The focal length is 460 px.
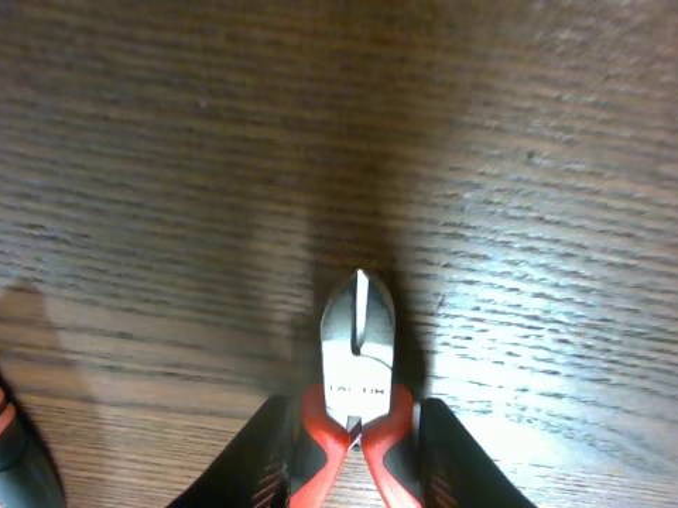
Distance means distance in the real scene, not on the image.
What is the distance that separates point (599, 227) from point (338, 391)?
5.5cm

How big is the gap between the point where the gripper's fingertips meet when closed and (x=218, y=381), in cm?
3.1

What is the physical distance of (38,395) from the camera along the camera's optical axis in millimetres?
107

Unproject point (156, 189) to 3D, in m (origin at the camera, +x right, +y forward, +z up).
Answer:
(-0.032, 0.082, 0.011)

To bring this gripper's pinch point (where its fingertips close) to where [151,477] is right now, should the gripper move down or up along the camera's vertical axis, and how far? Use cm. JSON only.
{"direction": "down", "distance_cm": 2.3}

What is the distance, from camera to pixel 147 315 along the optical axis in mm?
95

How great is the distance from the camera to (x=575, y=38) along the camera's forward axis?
0.07 meters

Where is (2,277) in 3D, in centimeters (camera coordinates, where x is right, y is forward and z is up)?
(-6.7, 9.2, -0.5)

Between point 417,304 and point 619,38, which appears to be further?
point 417,304

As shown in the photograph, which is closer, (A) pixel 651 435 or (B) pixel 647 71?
(B) pixel 647 71

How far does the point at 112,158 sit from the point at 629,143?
0.286ft

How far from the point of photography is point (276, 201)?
8.2 cm

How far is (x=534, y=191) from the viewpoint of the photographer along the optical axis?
0.08 meters

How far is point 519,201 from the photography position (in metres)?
0.08

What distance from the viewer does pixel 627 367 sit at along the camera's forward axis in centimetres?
9.5

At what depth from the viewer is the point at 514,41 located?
6.8cm

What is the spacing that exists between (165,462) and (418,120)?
4.01 inches

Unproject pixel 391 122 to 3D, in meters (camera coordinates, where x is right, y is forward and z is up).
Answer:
(0.009, 0.074, 0.021)

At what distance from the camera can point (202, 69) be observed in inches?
2.84

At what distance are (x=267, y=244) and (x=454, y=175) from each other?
3.6cm

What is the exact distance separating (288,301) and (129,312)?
33mm

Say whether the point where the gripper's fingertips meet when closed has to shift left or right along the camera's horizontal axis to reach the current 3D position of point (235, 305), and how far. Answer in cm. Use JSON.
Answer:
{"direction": "left", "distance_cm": 2.4}

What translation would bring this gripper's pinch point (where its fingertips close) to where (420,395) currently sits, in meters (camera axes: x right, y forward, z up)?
(0.015, 0.006, 0.003)

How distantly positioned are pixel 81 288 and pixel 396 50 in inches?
2.95

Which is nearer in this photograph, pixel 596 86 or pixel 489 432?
pixel 596 86
